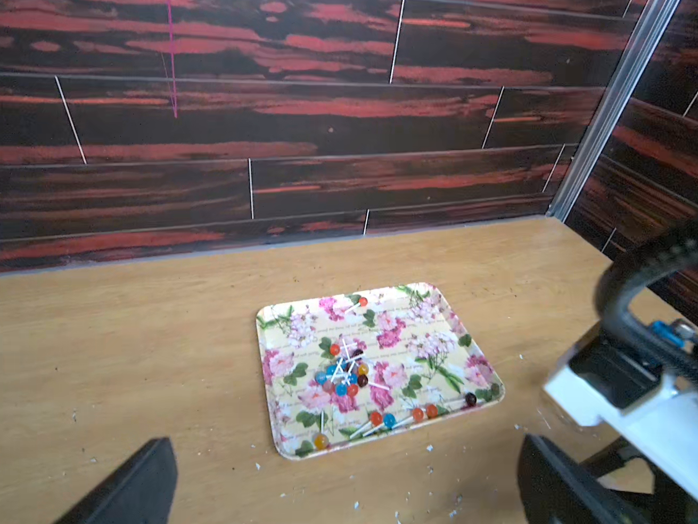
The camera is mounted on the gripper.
(1) Should the jaws be shifted right to match up with the flowered tray at pixel (420,374)? Write 1 for yes and 0 for no.
Solution: 1
(2) How far should the end effector advance along its axis to be level with the flowered tray at pixel (420,374)? Tell me briefly.
Solution: Looks like 29.2cm.
